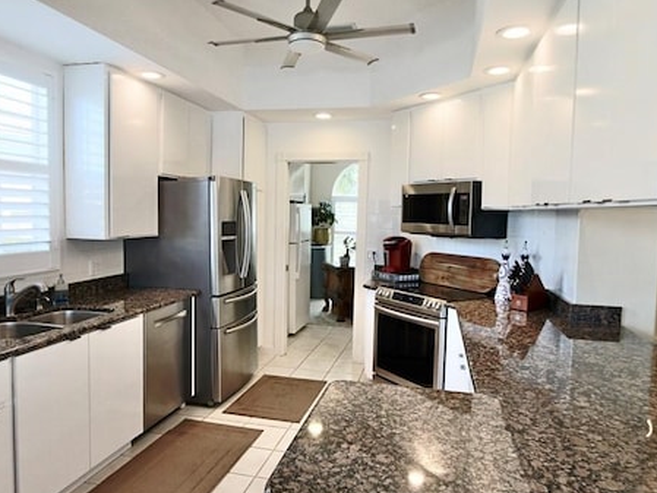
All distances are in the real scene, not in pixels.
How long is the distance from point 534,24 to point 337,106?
2.08 metres

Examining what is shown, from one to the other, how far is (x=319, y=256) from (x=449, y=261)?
3.84m

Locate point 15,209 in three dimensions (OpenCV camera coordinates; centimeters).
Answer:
(-177, -21, 251)

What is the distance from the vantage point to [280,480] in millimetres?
885

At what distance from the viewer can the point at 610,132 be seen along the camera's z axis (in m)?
1.33

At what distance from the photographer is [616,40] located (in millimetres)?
1291

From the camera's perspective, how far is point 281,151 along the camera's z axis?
4599 mm

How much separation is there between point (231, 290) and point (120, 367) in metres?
1.08

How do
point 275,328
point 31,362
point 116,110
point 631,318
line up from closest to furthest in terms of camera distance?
point 31,362
point 631,318
point 116,110
point 275,328

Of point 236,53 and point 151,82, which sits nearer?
point 151,82

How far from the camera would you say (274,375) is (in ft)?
13.6

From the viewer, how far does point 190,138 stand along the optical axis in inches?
149

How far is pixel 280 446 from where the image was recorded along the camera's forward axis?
9.51ft

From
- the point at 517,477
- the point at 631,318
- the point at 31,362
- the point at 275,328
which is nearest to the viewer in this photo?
the point at 517,477

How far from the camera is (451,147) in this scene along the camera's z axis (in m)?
3.45

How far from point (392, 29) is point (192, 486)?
266 cm

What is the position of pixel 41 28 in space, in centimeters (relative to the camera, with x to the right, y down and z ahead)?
(-146, -111, 224)

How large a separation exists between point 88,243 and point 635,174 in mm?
3115

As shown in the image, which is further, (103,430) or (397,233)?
(397,233)

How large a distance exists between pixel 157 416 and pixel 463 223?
2.50m

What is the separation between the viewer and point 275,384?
3929 millimetres

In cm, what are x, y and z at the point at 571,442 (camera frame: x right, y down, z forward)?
(57, 46, 107)

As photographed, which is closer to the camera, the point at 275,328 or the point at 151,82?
the point at 151,82
